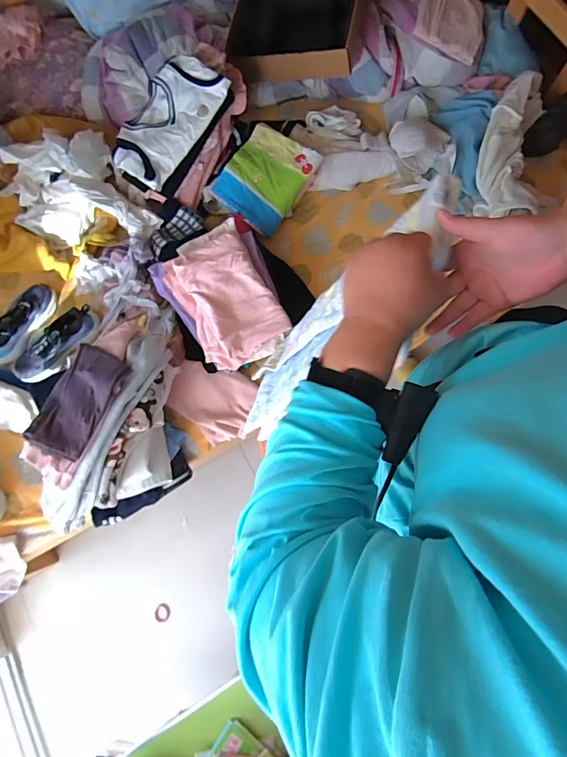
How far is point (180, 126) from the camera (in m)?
0.908
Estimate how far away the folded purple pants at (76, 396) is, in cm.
77.6
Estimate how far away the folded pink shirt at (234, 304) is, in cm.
87.5
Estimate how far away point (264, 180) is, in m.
0.989
